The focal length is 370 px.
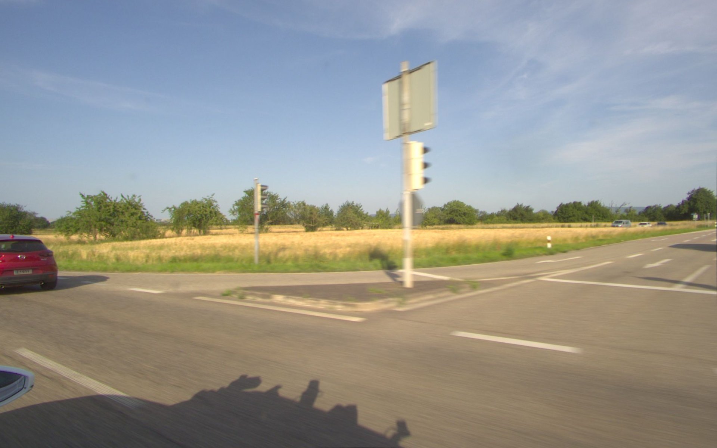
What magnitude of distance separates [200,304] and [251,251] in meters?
11.7

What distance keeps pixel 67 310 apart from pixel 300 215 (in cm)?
5170

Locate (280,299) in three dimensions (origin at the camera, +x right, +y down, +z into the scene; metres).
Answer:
(-1.74, 1.47, 8.09)

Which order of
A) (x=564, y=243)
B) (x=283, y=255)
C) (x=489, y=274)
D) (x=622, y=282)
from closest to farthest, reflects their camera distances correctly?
(x=622, y=282), (x=489, y=274), (x=283, y=255), (x=564, y=243)

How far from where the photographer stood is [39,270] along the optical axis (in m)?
9.25

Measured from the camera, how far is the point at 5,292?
373 inches

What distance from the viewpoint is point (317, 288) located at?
29.4 feet

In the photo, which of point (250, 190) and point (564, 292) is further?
point (250, 190)

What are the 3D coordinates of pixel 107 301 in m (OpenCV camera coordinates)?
(-5.71, 1.53, 8.32)

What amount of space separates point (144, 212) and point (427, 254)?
33.5 m

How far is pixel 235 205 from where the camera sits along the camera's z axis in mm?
55516

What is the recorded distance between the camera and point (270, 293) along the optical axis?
27.3 feet

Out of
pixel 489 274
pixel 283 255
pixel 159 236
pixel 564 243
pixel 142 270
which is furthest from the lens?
pixel 159 236

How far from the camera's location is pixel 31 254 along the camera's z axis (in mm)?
9084

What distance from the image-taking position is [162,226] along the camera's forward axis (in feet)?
135

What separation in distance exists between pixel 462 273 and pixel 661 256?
1318 cm

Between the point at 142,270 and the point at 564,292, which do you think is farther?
the point at 142,270

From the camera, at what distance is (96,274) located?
548 inches

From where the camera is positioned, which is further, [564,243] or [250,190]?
[250,190]

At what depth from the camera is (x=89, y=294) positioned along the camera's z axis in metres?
9.23

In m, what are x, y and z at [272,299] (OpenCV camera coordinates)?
(-1.93, 1.47, 8.19)

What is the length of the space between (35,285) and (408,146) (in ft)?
33.0

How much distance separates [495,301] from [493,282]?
312 centimetres
